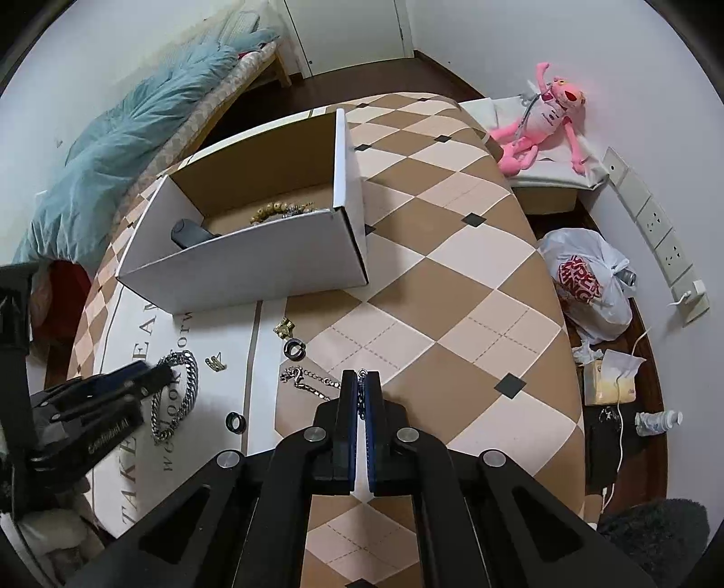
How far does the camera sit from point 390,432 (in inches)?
3.32

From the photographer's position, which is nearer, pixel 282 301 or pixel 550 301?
pixel 550 301

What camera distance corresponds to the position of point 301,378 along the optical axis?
0.536 ft

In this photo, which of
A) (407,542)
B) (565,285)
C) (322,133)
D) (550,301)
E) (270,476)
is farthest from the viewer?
(565,285)

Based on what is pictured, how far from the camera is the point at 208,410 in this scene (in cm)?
16.5

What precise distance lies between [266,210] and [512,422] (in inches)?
9.66

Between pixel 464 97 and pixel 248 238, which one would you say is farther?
pixel 464 97

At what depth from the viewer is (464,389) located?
14.1 centimetres

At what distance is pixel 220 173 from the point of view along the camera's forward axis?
0.698 ft

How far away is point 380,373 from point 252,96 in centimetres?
262.8

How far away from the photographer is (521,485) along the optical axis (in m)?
0.05

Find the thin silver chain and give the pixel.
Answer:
[299,380]

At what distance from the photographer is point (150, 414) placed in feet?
0.56

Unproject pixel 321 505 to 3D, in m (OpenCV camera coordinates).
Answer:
(-0.021, 0.110, 0.127)

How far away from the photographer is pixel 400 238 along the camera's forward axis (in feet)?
0.64

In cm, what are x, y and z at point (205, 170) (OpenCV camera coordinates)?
(-14.2, -12.6, 20.6)

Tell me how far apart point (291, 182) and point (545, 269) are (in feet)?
0.73

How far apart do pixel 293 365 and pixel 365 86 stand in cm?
186.8
